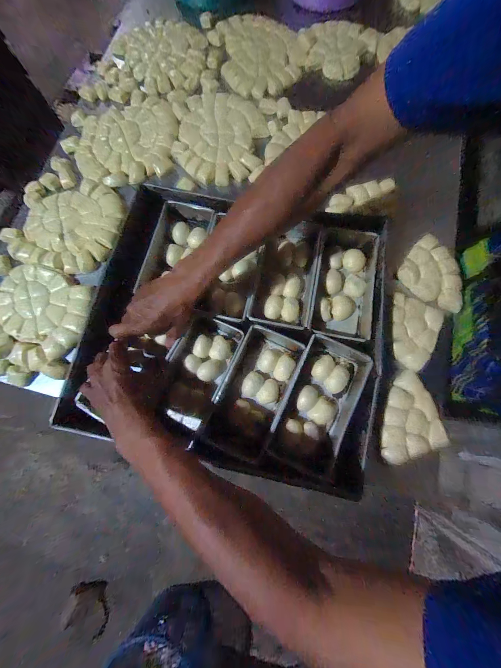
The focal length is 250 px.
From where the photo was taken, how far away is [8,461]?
3.695 feet

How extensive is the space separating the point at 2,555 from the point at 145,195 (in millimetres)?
1631

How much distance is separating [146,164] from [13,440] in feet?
4.673

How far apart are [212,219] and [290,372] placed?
0.309m

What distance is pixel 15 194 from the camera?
1132 millimetres

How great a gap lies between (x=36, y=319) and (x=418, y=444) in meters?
0.680

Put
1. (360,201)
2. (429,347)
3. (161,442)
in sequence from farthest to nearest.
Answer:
(360,201) → (429,347) → (161,442)

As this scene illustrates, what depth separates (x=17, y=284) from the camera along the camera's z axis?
1.506ft

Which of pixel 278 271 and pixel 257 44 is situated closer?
pixel 278 271

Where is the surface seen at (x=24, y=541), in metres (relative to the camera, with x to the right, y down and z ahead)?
(-1.013, 0.927, 1.097)

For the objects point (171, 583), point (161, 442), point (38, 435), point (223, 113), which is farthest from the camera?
point (38, 435)

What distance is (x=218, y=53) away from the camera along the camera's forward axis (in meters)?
0.585

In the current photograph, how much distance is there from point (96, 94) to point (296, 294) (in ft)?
2.183

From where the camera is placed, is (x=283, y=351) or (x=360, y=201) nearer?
(x=283, y=351)

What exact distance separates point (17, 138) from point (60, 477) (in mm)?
1521

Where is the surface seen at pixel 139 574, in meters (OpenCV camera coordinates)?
(-0.525, 1.136, 1.157)

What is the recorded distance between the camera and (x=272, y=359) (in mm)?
409

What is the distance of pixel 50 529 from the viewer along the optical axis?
1133 millimetres

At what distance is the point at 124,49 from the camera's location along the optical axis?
593 mm

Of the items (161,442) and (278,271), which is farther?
(278,271)

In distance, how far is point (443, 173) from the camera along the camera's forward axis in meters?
0.447

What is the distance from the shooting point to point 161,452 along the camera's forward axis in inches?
10.53

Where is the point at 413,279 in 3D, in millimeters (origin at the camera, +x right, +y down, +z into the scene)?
(295, -99, 443)
